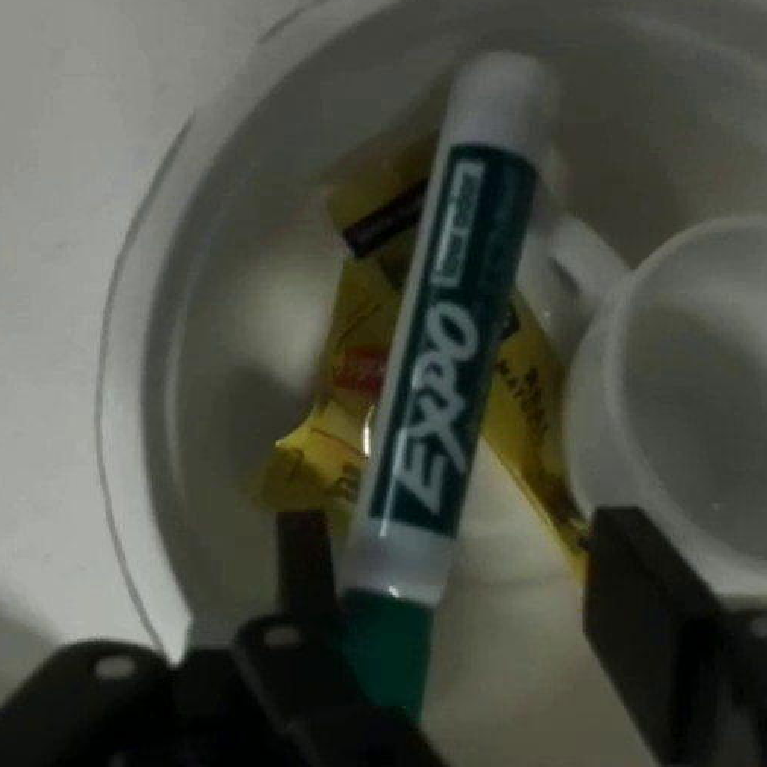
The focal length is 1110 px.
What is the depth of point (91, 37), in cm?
21.5
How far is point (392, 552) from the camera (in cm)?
16.3
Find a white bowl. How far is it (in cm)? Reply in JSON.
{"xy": [135, 336], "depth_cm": 17.2}
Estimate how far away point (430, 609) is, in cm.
16.6
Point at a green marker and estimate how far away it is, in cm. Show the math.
Position in the image: (444, 391)
Opposite edges: (388, 367), (490, 392)
Size in pixels = √((490 − 388)² + (392 − 367)²) = 105 px
Real size ≈ 1.5 cm
Distance = focal length × real size ÷ size in pixels = 1110 × 1.5 ÷ 105 = 15.9 cm
